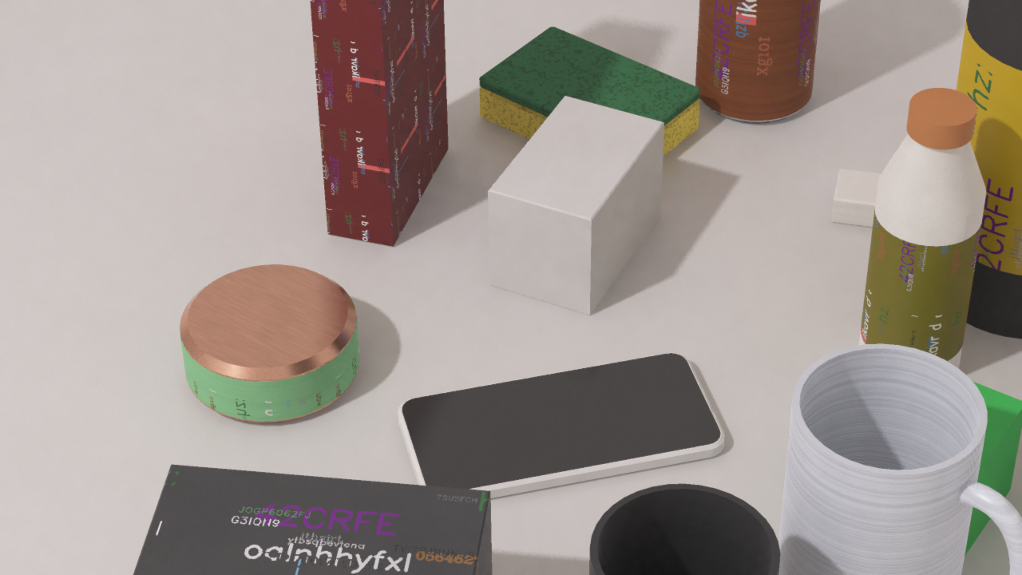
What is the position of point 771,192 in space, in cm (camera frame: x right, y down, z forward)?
(14.0, -5.1, 122.5)

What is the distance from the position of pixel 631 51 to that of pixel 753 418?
31.8cm

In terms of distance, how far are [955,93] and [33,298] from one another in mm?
472

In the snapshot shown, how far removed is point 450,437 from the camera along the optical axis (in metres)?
1.07

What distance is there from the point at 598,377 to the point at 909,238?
0.538ft

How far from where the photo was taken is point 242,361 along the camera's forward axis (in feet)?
3.51

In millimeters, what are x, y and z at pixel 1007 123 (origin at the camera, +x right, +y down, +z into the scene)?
(230, -76, 1059)

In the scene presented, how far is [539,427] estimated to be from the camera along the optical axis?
3.521 feet

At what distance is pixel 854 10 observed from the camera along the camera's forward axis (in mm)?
1363

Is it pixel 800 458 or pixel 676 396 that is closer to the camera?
pixel 800 458

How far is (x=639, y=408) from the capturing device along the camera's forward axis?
108.3 centimetres

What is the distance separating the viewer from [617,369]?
1.10 m

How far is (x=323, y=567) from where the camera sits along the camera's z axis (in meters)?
0.92

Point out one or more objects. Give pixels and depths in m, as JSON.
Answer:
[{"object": "sponge", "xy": [584, 78], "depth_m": 1.262}, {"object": "can", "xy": [270, 343], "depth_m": 1.080}]

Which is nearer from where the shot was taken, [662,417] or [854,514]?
[854,514]

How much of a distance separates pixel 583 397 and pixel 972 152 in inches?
8.46

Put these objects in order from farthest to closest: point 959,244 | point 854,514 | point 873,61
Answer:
point 873,61 > point 959,244 > point 854,514

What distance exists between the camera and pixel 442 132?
124.0 cm
